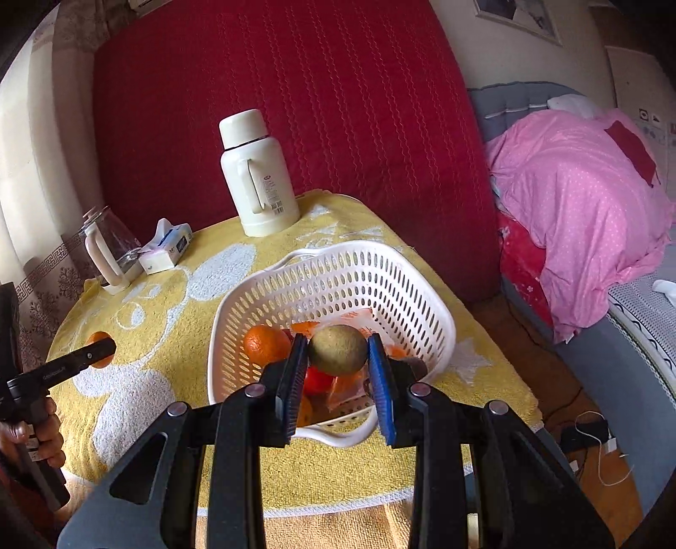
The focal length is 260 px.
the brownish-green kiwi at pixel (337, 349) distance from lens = 115 mm
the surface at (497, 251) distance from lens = 1068 mm
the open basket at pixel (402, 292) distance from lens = 213 mm
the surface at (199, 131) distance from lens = 820 mm
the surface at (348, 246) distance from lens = 246 mm
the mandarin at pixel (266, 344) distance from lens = 197 mm
